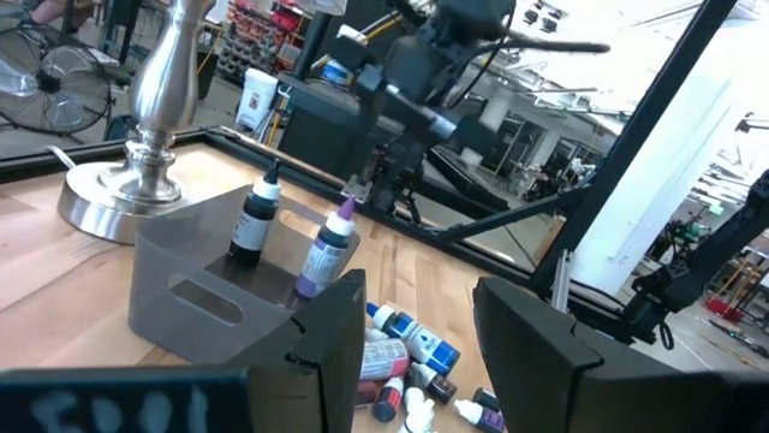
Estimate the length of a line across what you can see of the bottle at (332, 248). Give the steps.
Real size ≈ 3.4 cm
Edge pixels: (315, 240), (343, 253)
Size in the image = √((343 − 315)² + (253 − 240)²) = 31 px
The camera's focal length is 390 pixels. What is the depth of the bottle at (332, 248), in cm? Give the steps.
Distance = focal length × real size / size in the image = 390 × 3.4 / 31 = 42.8 cm
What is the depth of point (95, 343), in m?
0.286
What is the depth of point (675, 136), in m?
3.086
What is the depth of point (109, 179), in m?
0.395
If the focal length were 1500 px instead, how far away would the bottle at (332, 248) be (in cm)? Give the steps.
Distance = focal length × real size / size in the image = 1500 × 3.4 / 31 = 164.5 cm
